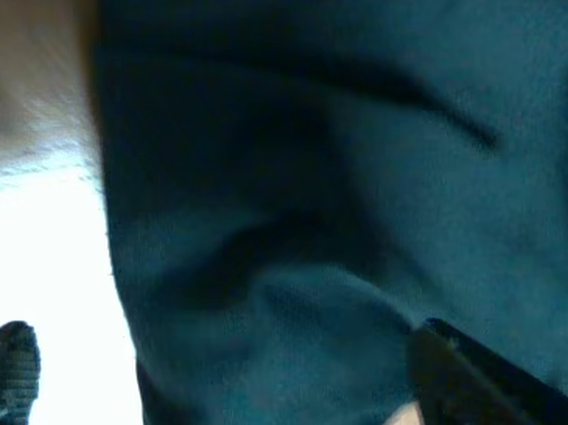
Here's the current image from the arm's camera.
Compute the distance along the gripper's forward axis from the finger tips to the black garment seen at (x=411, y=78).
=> 77 millimetres
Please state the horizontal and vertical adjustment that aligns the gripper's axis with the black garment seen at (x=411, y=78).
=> right by 56 millimetres and up by 30 millimetres
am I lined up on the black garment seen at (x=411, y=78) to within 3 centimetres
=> no
